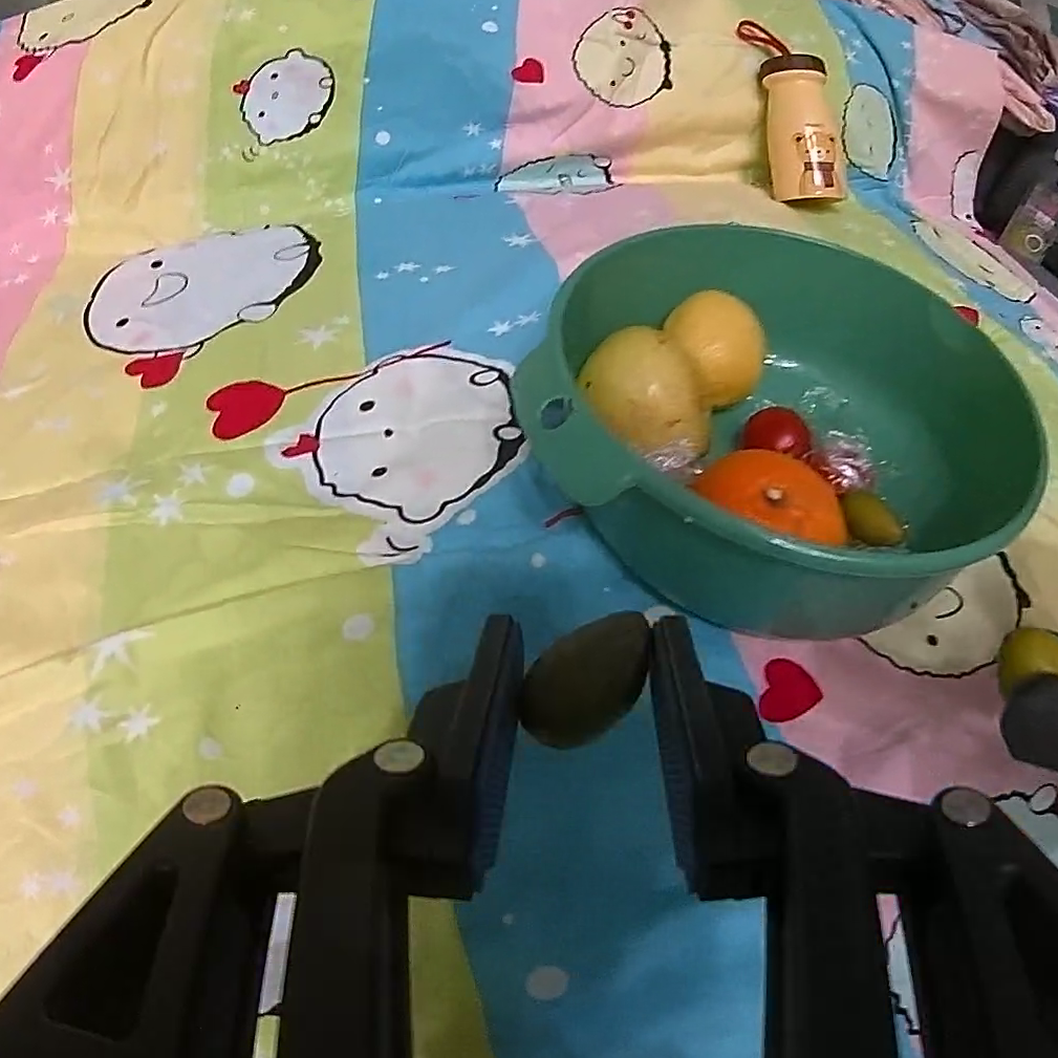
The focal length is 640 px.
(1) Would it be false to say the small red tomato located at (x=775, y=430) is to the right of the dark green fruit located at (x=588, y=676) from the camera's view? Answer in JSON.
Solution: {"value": "no"}
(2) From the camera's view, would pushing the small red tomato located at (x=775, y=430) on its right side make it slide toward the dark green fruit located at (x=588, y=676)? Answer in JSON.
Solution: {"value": "yes"}
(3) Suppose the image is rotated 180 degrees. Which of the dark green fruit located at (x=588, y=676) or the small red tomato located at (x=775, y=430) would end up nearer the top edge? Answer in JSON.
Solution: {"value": "the dark green fruit"}
